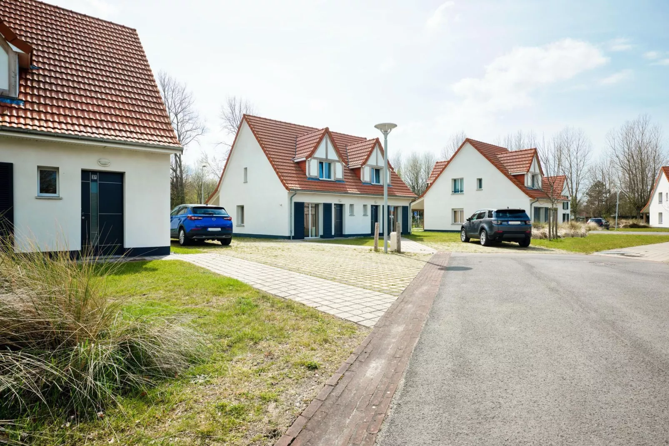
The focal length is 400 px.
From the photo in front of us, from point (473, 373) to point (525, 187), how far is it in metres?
35.2

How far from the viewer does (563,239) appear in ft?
83.3

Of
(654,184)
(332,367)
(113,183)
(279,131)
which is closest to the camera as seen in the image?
(332,367)

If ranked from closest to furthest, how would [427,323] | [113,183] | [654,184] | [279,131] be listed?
[427,323] < [113,183] < [279,131] < [654,184]

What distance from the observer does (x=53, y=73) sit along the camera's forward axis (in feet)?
39.6

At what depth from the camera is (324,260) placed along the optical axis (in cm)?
1277

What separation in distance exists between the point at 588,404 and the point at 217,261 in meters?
10.2

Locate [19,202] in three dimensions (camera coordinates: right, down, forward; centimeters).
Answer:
(-829, -54, 1054)

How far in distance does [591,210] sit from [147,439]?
84575 mm

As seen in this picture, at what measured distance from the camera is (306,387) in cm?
357

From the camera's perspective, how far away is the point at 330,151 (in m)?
27.7

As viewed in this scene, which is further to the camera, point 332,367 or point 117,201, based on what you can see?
point 117,201

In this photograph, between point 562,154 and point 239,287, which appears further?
point 562,154

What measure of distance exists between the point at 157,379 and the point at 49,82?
12041 mm

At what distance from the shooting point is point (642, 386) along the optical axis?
3.50 meters

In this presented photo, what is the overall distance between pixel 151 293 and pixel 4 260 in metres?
2.33

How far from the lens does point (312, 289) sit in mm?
7742

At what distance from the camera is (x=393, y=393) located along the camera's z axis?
3479 millimetres

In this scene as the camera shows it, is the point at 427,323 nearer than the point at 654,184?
Yes

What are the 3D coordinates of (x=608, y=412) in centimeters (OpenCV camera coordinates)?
(209, 144, 305)

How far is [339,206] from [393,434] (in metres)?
24.9

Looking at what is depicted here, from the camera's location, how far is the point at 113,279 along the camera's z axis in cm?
779

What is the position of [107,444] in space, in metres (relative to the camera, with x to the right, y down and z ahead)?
(-1.49, 1.45, 2.63)
